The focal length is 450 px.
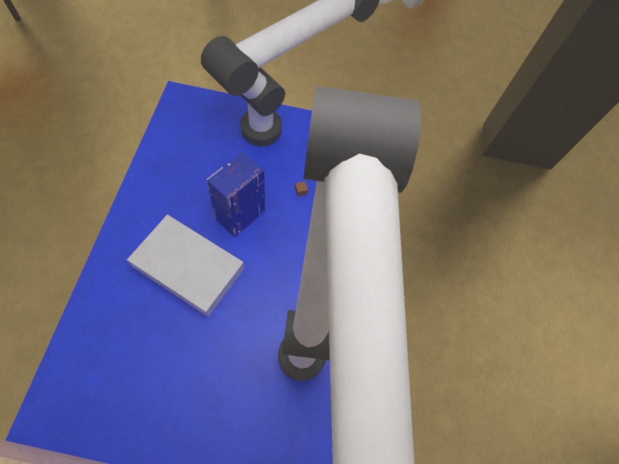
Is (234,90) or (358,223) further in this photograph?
(234,90)

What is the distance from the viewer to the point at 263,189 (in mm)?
945

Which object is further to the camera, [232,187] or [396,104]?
[232,187]

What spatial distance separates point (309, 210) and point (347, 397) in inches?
30.26

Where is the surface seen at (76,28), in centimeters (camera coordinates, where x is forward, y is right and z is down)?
(210.4, -108.5, -95.1)

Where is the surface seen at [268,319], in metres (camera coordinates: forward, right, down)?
(0.929, -0.084, 0.181)

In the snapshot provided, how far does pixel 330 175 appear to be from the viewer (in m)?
0.332

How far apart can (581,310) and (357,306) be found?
1.714 m

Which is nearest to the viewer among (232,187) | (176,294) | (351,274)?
(351,274)

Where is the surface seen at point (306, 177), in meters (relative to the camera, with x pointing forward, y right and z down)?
(0.346, -0.002, -0.042)

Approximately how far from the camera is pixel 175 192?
1.041 metres

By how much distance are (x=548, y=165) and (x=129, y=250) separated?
5.707 ft

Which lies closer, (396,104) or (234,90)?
(396,104)

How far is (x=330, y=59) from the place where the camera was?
2.140 metres

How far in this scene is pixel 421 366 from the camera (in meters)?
1.549

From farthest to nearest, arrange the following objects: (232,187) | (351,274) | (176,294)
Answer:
(176,294) → (232,187) → (351,274)

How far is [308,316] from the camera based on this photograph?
596mm

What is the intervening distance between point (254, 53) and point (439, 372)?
3.932 ft

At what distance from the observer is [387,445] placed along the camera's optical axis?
28.3 cm

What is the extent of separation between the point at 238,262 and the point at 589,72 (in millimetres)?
1345

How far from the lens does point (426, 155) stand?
1939mm

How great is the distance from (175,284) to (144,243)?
115mm

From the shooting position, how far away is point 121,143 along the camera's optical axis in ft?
6.062
